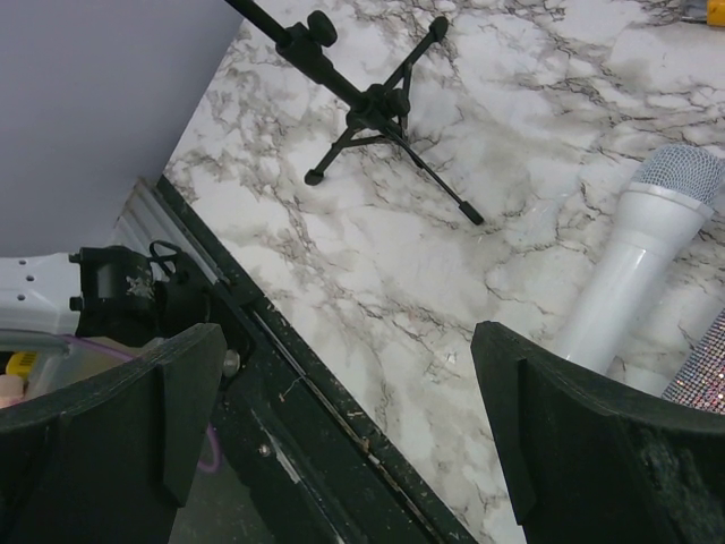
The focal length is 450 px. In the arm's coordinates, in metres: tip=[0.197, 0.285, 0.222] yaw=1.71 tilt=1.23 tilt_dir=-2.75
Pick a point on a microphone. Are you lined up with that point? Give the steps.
Microphone: pixel (665, 204)
Where the gripper would land if lowered vertically: (524, 367)
Error right in the image ~ 0.099 m
Error up in the image ~ 0.080 m
Image right, in the arm's axes = (cos(yaw), sin(yaw)) = (cos(1.71), sin(1.71)) = (-0.139, 0.990)
Image up, in the arm's axes = (-sin(yaw), cos(yaw)) = (-0.990, -0.139)
Move = error right * image right + error up * image up = 0.099 * (-0.139, 0.990) + 0.080 * (-0.990, -0.139) = (-0.093, 0.087) m
Goal = tip + move = (0.197, 0.285) + (-0.093, 0.087) = (0.104, 0.372) m
Length of the move = sqrt((-0.093)**2 + 0.087**2) = 0.127 m
Lined up (within 0.02 m)? 0.127 >= 0.02, so no
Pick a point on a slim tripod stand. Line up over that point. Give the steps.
Slim tripod stand: pixel (381, 108)
Where the gripper would land if lowered vertically: (524, 367)
Error right in the image ~ -0.070 m
Error up in the image ~ 0.201 m
Image right, in the arm's axes = (cos(yaw), sin(yaw)) = (cos(1.71), sin(1.71)) = (-0.139, 0.990)
Image up, in the arm's axes = (-sin(yaw), cos(yaw)) = (-0.990, -0.139)
Move = error right * image right + error up * image up = -0.070 * (-0.139, 0.990) + 0.201 * (-0.990, -0.139) = (-0.189, -0.097) m
Goal = tip + move = (0.197, 0.285) + (-0.189, -0.097) = (0.008, 0.188) m
Length of the move = sqrt((-0.189)**2 + (-0.097)**2) = 0.212 m
Already lined up (within 0.02 m)? 0.212 >= 0.02, so no
